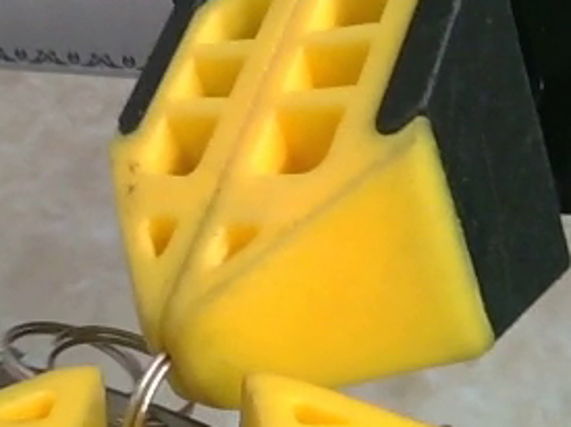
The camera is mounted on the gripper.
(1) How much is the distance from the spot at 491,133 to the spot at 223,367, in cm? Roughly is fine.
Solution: 4 cm
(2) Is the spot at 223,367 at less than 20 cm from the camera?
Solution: yes
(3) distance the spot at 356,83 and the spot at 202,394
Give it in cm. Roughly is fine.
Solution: 4 cm
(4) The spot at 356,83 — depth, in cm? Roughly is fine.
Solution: 10 cm
